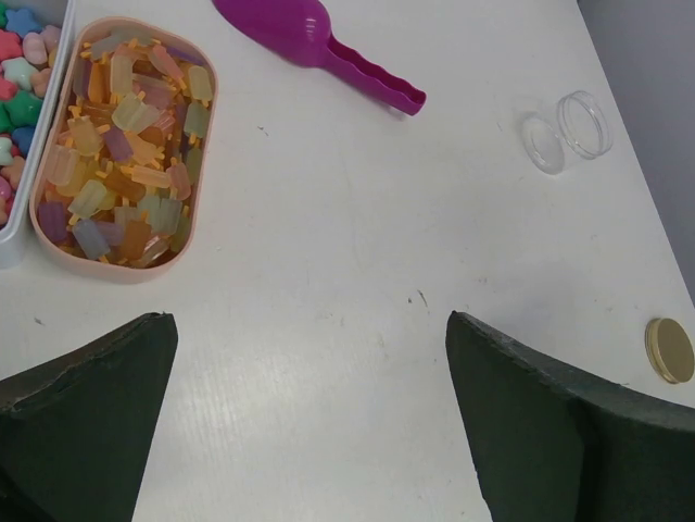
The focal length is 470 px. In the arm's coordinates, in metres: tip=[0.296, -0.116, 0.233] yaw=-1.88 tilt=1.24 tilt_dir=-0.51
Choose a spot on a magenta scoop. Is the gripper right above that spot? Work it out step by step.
Magenta scoop: pixel (288, 24)
Spot straight below the gripper: (170, 379)
Offset right in the image ≈ 0.064 m
Offset up in the image ≈ 0.314 m
Image right, in the arm's axes = (cos(yaw), sin(yaw)) = (cos(-1.88), sin(-1.88)) = (-0.304, -0.953)
Image up, in the arm's axes = (-sin(yaw), cos(yaw)) = (0.953, -0.304)
Move = offset right * image right + offset up * image up = 0.064 * (-0.304, -0.953) + 0.314 * (0.953, -0.304) = (0.280, -0.156) m
New position = tip + move = (0.296, -0.116) + (0.280, -0.156) = (0.576, -0.272) m
Distance to move = sqrt(0.280^2 + (-0.156)^2) = 0.321 m
Lined up (within 0.02 m)? 0.321 >= 0.02, so no
